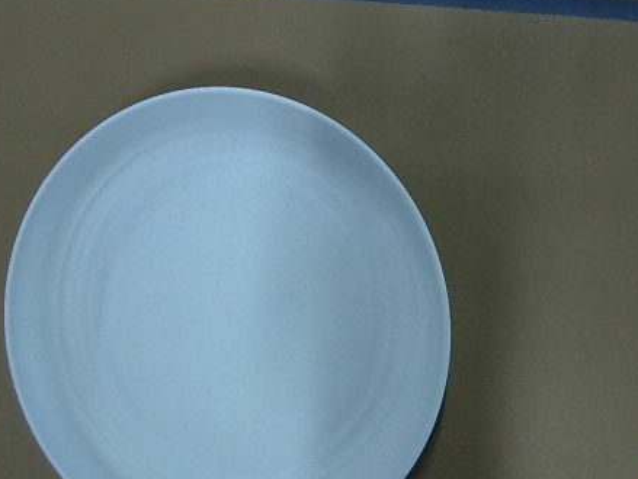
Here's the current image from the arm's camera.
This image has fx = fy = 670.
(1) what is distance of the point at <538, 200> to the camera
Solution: about 31.4 cm
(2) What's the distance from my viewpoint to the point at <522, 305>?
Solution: about 31.9 cm
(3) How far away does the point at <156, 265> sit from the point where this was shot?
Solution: about 35.8 cm
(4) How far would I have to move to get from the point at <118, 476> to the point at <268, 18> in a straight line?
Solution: about 24.9 cm
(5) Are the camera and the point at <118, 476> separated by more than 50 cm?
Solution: no
